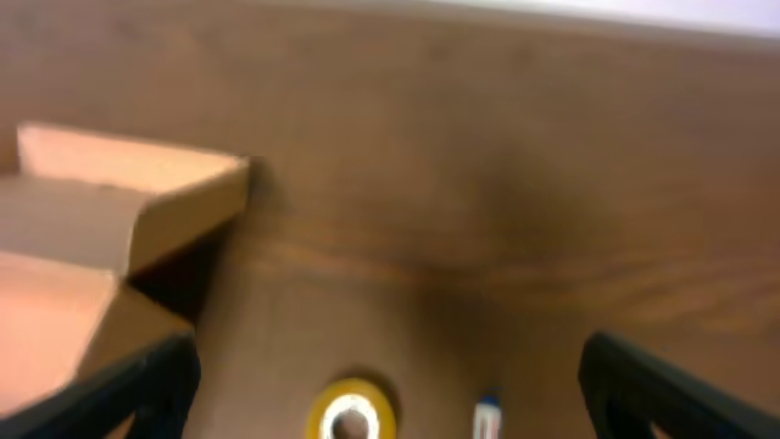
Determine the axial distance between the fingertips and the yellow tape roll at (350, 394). around 10.4 centimetres
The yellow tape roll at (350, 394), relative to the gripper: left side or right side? left
